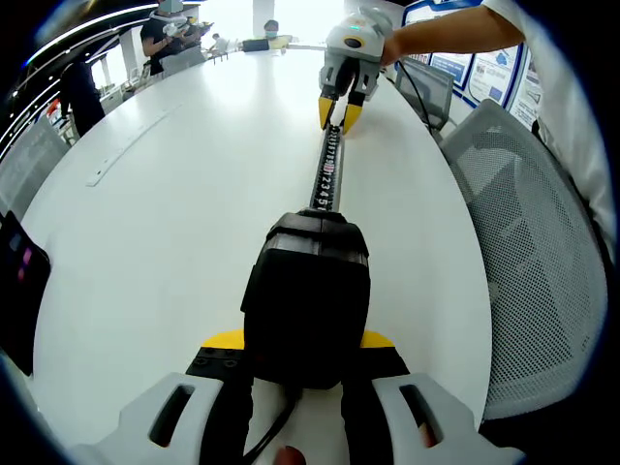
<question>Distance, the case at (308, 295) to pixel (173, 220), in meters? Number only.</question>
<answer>0.185</answer>
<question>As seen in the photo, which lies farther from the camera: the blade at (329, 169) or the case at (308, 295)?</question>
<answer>blade</answer>
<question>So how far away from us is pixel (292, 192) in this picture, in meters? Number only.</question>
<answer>0.210</answer>
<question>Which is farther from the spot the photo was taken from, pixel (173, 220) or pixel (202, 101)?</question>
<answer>pixel (202, 101)</answer>
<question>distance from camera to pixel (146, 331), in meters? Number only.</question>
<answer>0.122</answer>
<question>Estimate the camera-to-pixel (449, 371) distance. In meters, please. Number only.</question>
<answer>0.117</answer>
